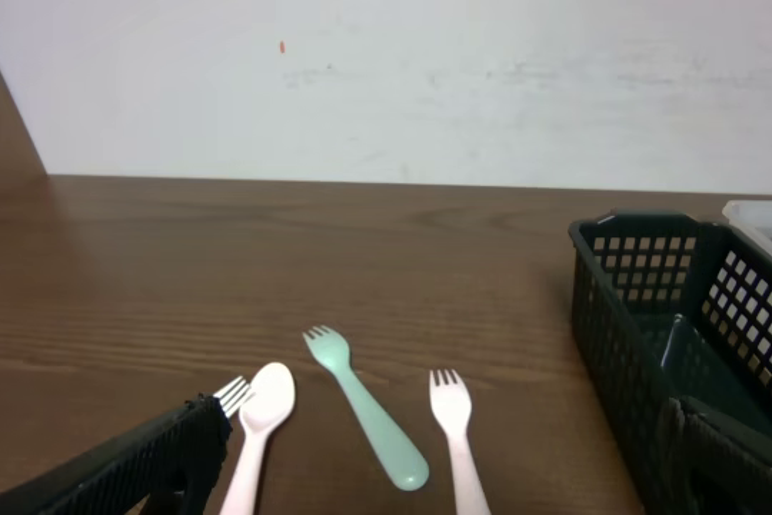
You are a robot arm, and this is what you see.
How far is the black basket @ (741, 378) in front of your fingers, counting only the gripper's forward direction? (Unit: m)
0.180 meters more.
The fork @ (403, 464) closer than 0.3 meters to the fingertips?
yes
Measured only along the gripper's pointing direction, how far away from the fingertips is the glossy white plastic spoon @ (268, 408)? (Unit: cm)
Something like 15.2 centimeters.
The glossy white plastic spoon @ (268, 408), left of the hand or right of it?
The glossy white plastic spoon @ (268, 408)? left.
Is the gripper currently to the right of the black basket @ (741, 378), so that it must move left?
no
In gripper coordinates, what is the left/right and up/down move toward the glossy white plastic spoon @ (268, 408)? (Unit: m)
The gripper should go 0.108 meters to the left and 0.144 meters down.
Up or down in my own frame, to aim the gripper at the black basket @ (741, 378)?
For pointing at the black basket @ (741, 378), the required vertical shift in the gripper frame is down.
